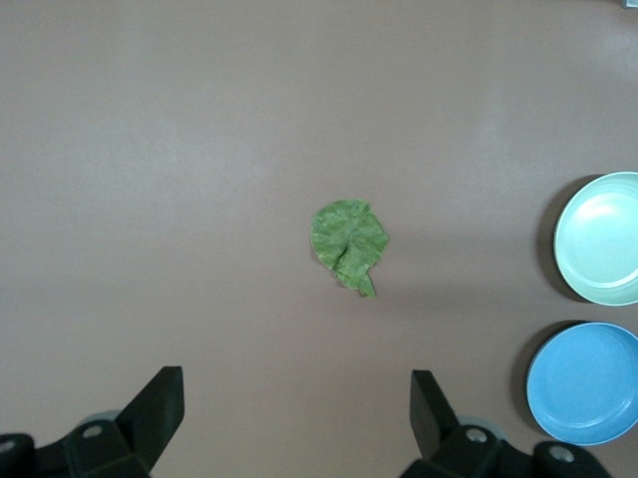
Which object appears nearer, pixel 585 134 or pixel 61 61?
pixel 61 61

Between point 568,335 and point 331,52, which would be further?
point 568,335

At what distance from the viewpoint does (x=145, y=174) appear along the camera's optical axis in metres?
0.55

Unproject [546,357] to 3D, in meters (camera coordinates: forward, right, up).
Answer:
(0.592, 0.347, -0.176)

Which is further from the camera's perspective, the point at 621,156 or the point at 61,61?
the point at 621,156

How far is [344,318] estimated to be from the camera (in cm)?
58.4

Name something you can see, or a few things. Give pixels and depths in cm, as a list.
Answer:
- blue plate (583, 382): 60.2 cm
- wrinkly green lettuce (348, 238): 56.8 cm
- mint plate (600, 238): 57.7 cm

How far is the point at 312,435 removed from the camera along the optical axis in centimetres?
60.0

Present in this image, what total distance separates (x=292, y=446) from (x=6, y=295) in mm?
482

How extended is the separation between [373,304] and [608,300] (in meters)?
0.35

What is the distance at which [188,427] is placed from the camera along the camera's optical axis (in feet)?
1.94

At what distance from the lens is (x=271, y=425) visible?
1.956 ft

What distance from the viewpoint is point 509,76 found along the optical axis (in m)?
0.56

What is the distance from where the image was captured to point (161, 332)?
57.5cm

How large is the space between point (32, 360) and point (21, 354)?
19 millimetres

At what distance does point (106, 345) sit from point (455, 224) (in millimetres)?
552

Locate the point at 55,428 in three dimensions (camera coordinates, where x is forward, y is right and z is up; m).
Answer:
(0.583, -0.406, -0.282)

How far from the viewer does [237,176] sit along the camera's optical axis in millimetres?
557
